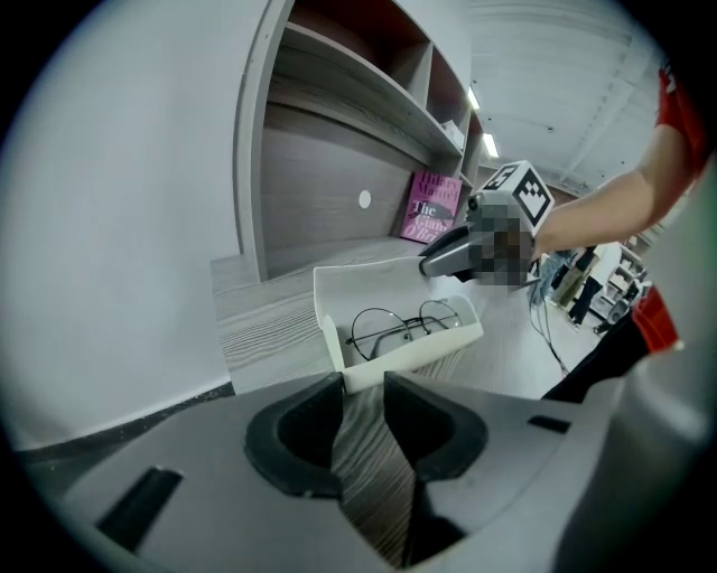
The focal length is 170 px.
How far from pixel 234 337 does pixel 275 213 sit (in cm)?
25.7

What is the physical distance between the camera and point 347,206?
0.41m

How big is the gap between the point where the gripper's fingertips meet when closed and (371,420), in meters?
0.04

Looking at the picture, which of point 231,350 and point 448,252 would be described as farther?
point 448,252

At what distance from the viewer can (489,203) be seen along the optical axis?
0.568 feet

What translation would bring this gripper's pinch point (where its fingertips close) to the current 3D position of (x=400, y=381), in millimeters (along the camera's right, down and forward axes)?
(18, 5, -15)

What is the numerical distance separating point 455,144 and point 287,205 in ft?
1.71

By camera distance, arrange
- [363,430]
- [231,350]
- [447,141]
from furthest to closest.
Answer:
[447,141]
[231,350]
[363,430]

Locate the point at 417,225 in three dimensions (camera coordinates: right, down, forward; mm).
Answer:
(197, -208, 537)

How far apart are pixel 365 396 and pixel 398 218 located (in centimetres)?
57.4

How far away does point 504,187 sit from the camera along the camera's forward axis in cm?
15.8

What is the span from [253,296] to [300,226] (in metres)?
0.22

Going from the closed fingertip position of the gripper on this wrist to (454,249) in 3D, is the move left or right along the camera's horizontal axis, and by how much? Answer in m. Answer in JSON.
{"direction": "right", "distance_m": 0.095}

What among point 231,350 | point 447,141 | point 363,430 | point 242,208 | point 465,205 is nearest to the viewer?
point 363,430

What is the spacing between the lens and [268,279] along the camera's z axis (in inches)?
8.89

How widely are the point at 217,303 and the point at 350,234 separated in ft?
1.20

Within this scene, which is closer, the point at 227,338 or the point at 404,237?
the point at 227,338

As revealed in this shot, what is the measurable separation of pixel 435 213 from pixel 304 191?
1.369 feet

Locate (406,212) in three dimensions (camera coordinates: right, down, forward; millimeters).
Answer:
(173, -277, 582)

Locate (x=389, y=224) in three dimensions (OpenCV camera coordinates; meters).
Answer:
(0.102, -0.214, 0.551)

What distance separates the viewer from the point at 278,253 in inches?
12.19

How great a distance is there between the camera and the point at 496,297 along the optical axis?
0.924ft

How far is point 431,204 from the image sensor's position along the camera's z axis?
1.658 ft

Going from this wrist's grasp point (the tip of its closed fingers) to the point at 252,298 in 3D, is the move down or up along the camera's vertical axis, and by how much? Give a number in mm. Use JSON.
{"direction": "up", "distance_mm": 39}

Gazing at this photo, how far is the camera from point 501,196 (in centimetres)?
16.0

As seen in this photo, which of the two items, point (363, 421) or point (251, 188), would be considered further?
point (251, 188)

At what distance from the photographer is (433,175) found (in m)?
0.48
